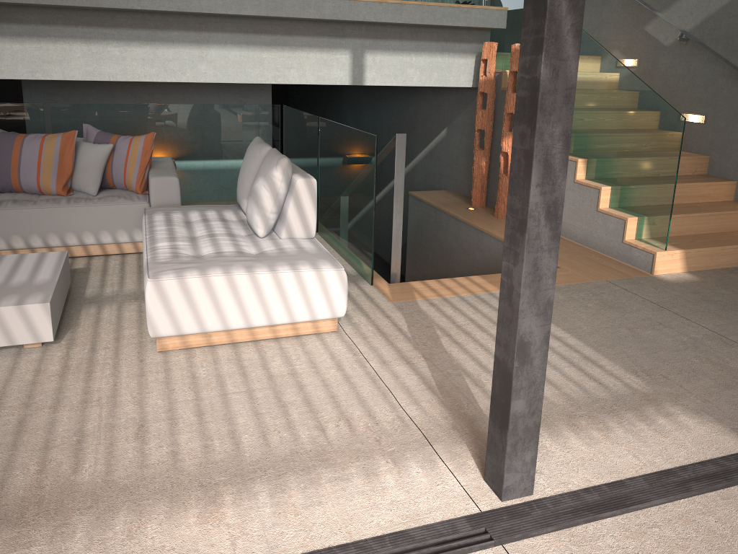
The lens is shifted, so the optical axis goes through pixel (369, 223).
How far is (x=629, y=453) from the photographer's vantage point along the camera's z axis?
2.43 m

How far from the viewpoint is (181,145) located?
6216 mm

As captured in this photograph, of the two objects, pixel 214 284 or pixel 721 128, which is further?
pixel 721 128

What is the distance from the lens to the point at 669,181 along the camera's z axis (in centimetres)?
448

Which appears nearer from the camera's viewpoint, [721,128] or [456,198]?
[721,128]

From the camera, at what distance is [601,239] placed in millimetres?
5059

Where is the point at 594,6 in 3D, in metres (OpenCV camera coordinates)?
(2.50, -2.40, 7.06)

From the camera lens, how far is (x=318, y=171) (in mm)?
5305

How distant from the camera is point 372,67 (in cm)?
614

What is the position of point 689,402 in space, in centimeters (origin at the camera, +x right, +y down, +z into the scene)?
(141, 79, 281)

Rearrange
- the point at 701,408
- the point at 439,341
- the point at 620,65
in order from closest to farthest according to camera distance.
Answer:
the point at 701,408
the point at 439,341
the point at 620,65

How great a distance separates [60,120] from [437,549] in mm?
5281

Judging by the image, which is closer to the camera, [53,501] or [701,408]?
[53,501]

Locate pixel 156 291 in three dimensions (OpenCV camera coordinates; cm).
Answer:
(-100, 32, 300)

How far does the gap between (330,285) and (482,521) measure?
1.52m

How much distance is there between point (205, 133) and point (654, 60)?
449 cm

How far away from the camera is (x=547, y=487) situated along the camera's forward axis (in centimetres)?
222

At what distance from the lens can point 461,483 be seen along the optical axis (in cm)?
222

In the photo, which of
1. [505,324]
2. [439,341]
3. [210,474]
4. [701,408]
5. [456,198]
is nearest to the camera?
[505,324]

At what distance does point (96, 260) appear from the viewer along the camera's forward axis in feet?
14.8

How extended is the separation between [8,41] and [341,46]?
2788 mm

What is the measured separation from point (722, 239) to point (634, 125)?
3.73ft

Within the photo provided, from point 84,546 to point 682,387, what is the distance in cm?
253
